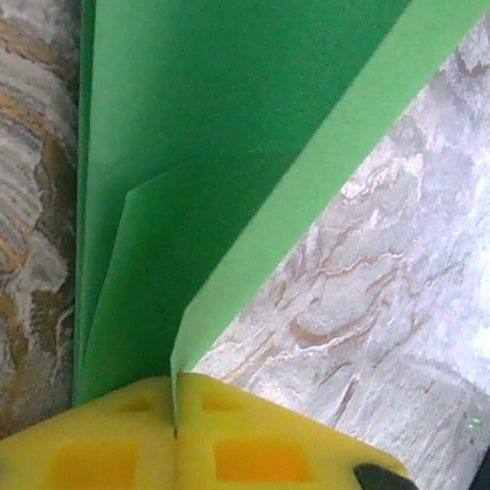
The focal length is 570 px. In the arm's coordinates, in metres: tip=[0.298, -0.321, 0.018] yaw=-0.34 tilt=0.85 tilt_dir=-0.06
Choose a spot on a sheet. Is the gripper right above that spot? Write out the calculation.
Sheet: pixel (244, 63)
Spot straight below the gripper: (156, 399)
Offset right in the image ≈ 0.009 m
Offset up in the image ≈ 0.054 m
Image right, in the arm's axes = (cos(yaw), sin(yaw)) = (cos(-0.34), sin(-0.34)) = (0.943, -0.333)
Image up, in the arm's axes = (-sin(yaw), cos(yaw)) = (0.333, 0.943)
Move = offset right × image right + offset up × image up = 0.009 × (0.943, -0.333) + 0.054 × (0.333, 0.943) = (0.026, 0.048) m
New position = tip + move = (0.298, -0.321) + (0.026, 0.048) = (0.324, -0.273) m
Distance to move = √(0.026² + 0.048²) = 0.055 m
Lined up (within 0.02 m)? 0.055 ≥ 0.02, so no
